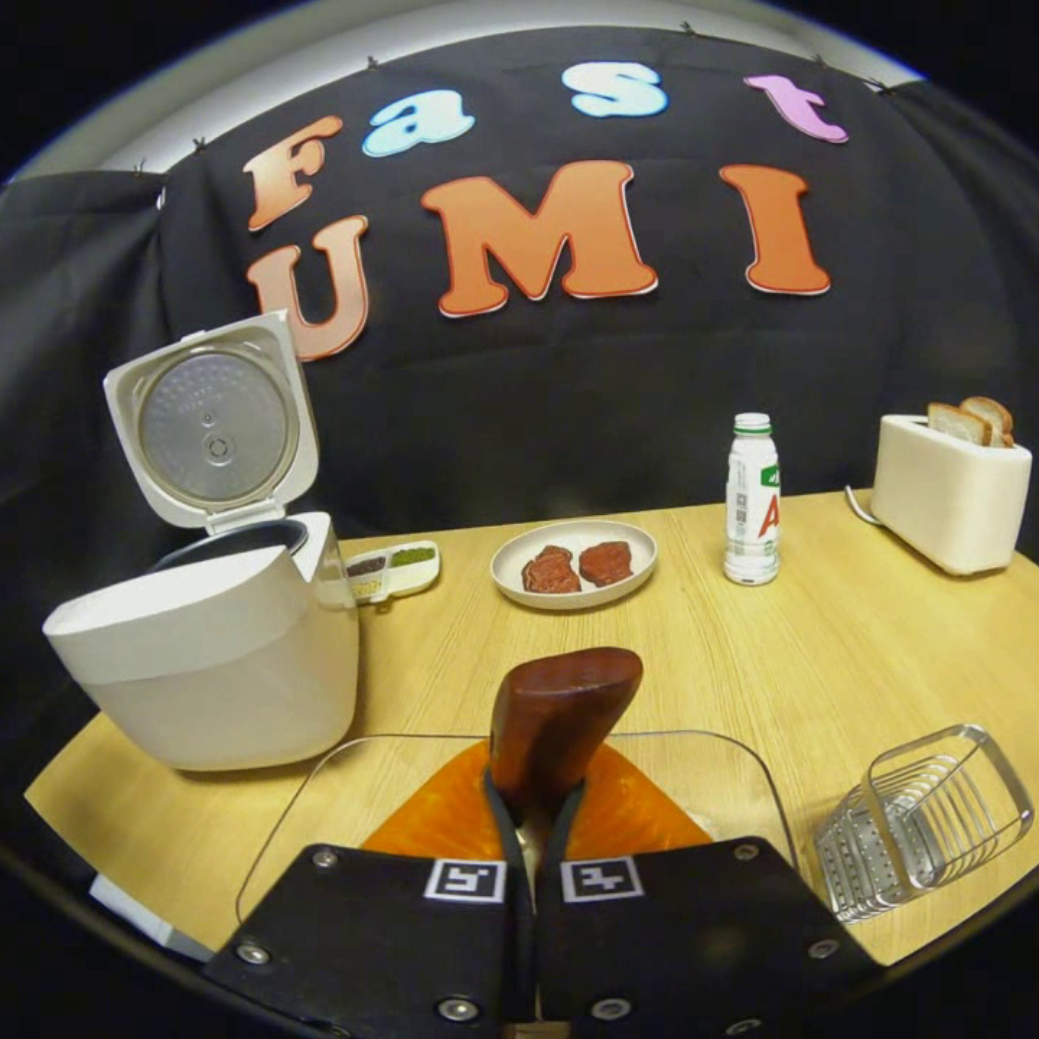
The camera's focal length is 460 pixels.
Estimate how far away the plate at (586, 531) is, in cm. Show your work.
Real size ≈ 20.5 cm
Edge pixels: (493, 574), (657, 555)
Size in the image = √((657 - 493)² + (574 - 555)²) = 165 px
Distance from the camera = focal length · real size / size in the image = 460 · 20.5 / 165 = 57.2 cm
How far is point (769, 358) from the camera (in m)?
0.634
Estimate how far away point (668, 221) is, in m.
0.564
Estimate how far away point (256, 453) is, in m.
0.428
